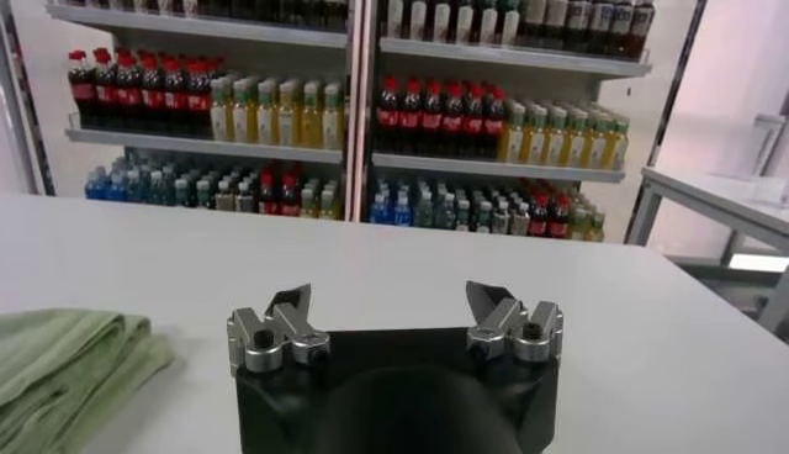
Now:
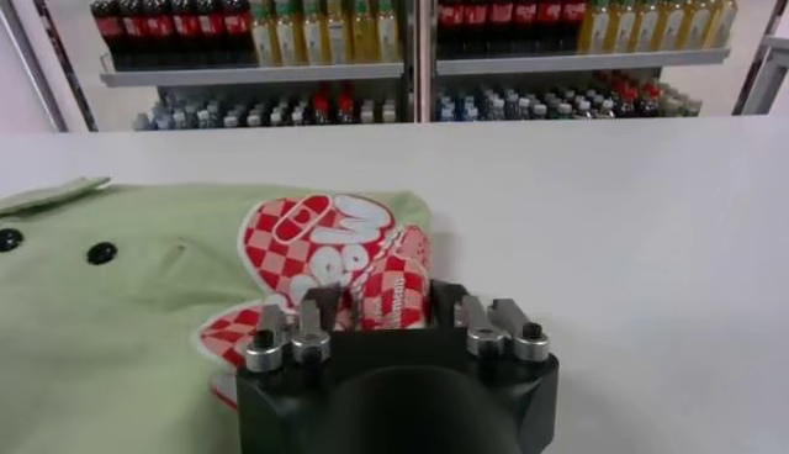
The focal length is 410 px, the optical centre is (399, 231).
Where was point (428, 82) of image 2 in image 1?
[363, 171]
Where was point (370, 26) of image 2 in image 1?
[316, 118]
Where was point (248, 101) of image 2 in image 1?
[204, 167]
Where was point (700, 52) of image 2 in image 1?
[601, 172]
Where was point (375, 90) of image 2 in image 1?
[323, 171]
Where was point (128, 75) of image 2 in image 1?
[92, 133]
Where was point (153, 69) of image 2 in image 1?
[117, 131]
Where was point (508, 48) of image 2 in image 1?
[436, 150]
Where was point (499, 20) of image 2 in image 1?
[429, 126]
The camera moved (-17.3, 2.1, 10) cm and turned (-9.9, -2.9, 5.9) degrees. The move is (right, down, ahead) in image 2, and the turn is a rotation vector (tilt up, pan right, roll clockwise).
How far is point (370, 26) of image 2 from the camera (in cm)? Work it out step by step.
Same point in image 1: (316, 118)
Lens distortion: small
With the camera's turn undone = (316, 118) rotated by (9.9, 2.9, -5.9) degrees = (317, 48)
Parallax in x = 317 - 370 = -53 px
Pixels from centre = 317 - 399 = -82 px
Depth = (focal length × move right - pixels from centre × move ahead) / parallax = (410 × (-17.3) - (-82) × 10) / (-53) = (-7093 - (-820)) / (-53) = -6273 / (-53) = 118.4 cm
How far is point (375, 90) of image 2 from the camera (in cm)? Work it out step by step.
Same point in image 1: (323, 171)
Lens distortion: small
With the camera's turn undone = (323, 171) rotated by (9.9, 2.9, -5.9) degrees = (332, 104)
Parallax in x = 332 - 375 = -43 px
Pixels from centre = 332 - 399 = -67 px
Depth = (focal length × move right - pixels from centre × move ahead) / parallax = (410 × (-17.3) - (-67) × 10) / (-43) = (-7093 - (-670)) / (-43) = -6423 / (-43) = 149.4 cm
